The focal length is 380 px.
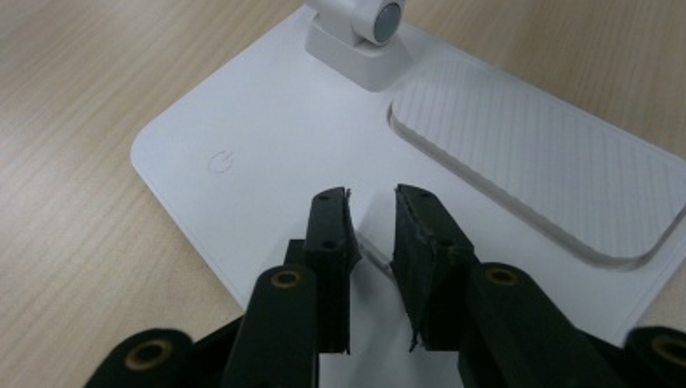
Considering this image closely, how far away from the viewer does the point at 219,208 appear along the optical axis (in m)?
0.131

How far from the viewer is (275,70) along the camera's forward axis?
0.160 meters

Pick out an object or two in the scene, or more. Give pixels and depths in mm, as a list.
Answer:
- small power symbol (223, 161): 141 mm

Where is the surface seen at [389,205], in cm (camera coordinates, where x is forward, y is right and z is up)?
(12.2, 1.5, -0.4)

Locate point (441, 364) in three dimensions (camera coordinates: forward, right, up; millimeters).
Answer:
(97, 25, -44)

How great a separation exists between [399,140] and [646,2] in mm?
138

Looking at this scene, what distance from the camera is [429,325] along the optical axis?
76 mm

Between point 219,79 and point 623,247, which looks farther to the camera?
point 219,79

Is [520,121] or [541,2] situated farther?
[541,2]

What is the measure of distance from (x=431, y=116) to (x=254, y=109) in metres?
0.069

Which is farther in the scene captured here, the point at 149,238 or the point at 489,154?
the point at 149,238

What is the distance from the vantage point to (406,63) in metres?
0.147

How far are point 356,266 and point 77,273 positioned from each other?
0.365ft

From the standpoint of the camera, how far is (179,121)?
15.5cm

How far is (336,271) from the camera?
7.3 cm

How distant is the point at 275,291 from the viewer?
0.066m

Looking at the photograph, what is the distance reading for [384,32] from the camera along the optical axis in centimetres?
13.0

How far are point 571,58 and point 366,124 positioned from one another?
95mm
